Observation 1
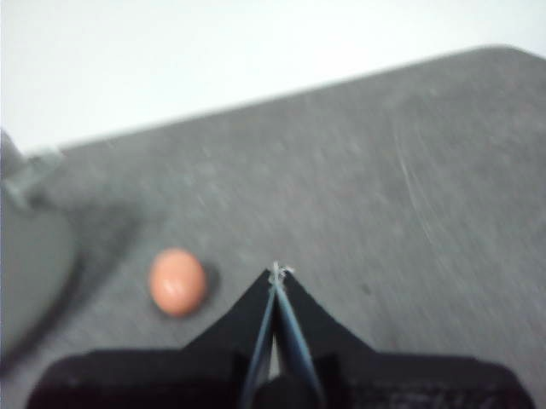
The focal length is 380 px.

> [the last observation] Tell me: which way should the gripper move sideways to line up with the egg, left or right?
left
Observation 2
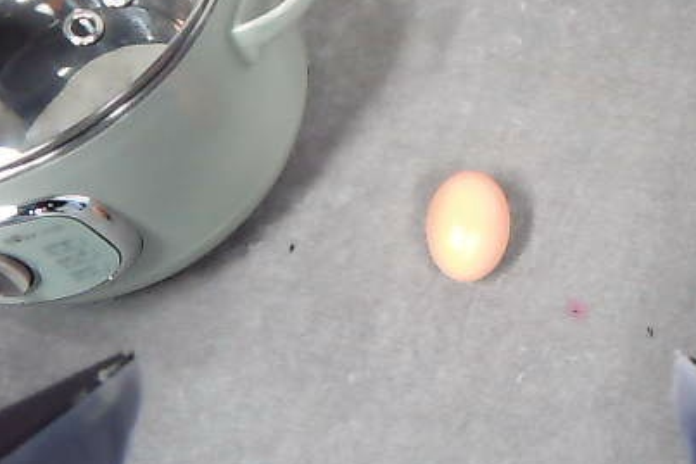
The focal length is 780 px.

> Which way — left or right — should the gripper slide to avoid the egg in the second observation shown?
left
